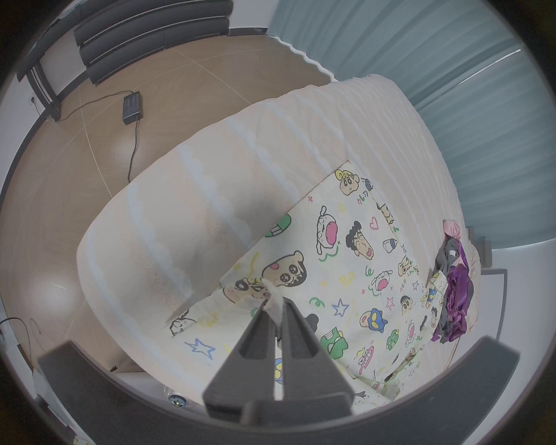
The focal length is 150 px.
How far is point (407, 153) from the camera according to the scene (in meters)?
0.34

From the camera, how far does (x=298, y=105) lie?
0.22 metres

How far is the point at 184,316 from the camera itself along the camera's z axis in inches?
4.21

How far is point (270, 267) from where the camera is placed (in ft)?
0.50

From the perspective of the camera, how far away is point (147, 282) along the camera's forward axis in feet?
0.36

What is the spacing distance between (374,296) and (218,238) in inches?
9.39

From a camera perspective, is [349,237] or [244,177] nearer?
[244,177]

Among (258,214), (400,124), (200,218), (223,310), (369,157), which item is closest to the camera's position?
(223,310)

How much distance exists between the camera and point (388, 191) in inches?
9.92

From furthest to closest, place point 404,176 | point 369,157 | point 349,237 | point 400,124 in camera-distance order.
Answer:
point 400,124 > point 404,176 > point 369,157 > point 349,237

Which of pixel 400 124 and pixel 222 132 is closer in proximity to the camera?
pixel 222 132

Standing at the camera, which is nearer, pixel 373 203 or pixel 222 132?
pixel 222 132

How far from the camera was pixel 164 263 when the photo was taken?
0.392ft

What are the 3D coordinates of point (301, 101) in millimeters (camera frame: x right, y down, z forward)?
(42, -218, 224)

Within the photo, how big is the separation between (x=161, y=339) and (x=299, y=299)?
15.2 centimetres

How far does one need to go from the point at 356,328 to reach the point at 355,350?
3.9 centimetres

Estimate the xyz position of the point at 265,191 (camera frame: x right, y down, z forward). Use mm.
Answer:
(-14, -35, 168)

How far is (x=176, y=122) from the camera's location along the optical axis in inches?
21.19

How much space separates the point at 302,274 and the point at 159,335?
16.5 cm

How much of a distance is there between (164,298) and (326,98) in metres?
0.42

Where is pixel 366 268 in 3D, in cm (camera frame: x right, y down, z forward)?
(13.0, 6.8, 19.4)

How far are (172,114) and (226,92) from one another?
0.32 metres

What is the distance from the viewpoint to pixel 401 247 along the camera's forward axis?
9.02 inches
